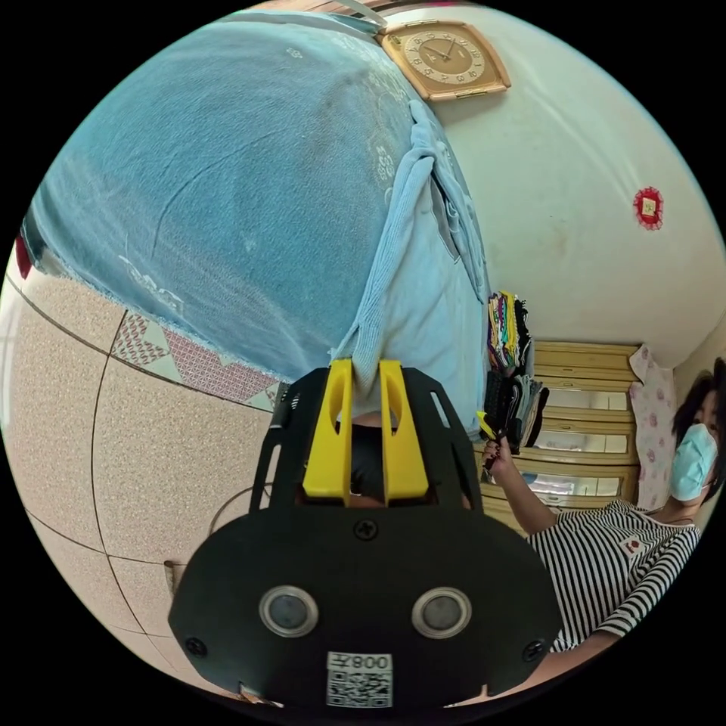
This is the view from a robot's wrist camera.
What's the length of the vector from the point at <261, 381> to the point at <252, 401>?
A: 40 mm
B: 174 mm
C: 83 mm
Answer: C
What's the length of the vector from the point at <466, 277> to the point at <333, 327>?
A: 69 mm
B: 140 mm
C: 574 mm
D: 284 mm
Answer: C
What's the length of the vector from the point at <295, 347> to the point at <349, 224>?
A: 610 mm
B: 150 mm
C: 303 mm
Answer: B
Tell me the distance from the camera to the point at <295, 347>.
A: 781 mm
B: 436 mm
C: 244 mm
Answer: C
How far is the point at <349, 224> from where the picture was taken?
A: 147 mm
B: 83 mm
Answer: A
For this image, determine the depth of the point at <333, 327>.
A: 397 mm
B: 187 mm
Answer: B
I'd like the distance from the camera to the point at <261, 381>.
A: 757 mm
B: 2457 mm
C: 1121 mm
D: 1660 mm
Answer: A
